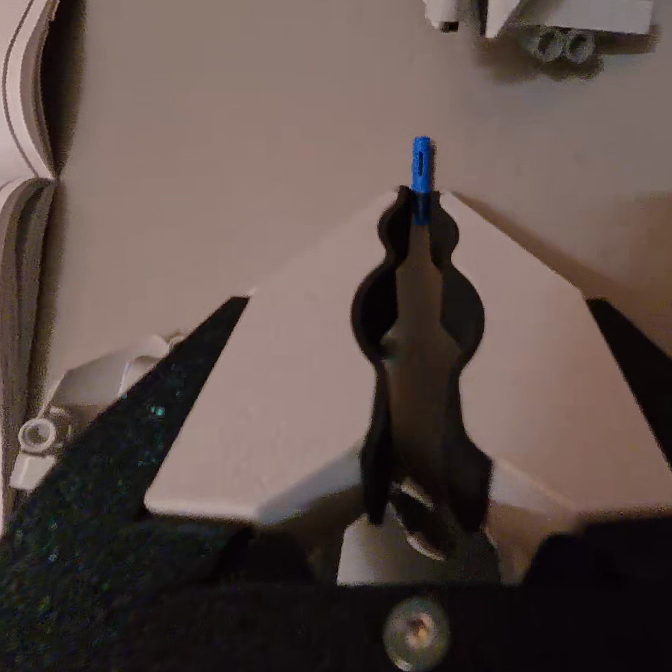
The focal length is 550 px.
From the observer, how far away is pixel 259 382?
8.5cm

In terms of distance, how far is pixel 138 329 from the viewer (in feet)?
0.56

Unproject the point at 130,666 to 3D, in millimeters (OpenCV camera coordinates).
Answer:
(-17, 27, 56)

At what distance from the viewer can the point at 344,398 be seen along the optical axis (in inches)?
3.18

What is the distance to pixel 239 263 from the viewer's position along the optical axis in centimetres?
16.4

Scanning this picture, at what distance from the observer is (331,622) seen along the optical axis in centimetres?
5.6

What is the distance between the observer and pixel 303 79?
161mm

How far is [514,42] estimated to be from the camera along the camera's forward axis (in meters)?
0.14

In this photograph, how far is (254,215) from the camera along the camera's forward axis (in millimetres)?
163

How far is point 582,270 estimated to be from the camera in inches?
5.35
